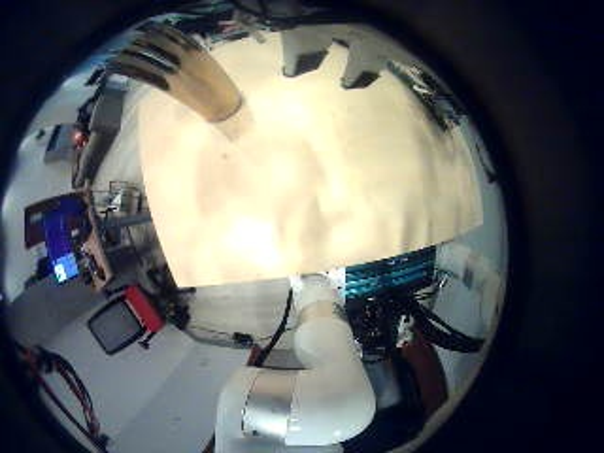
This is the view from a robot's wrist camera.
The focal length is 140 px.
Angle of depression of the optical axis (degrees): 82
